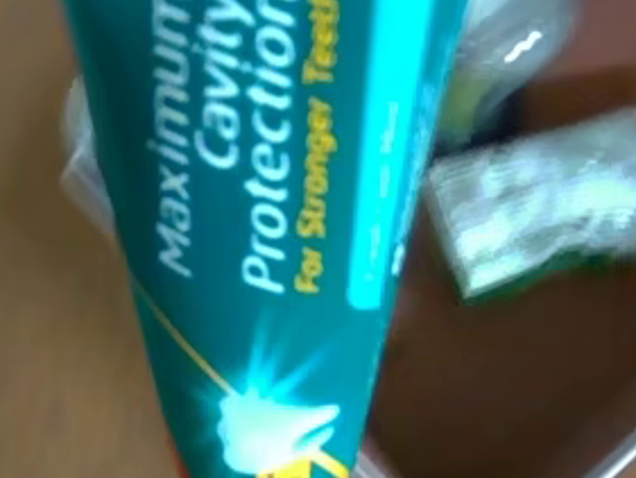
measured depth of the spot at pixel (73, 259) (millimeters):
339
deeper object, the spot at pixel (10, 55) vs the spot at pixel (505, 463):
spot at pixel (10, 55)
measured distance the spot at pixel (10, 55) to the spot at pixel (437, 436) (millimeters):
271
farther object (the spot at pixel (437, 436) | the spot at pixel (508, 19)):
spot at pixel (437, 436)
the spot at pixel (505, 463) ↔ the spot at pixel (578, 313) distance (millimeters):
68
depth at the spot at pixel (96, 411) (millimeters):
328
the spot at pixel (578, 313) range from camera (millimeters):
308
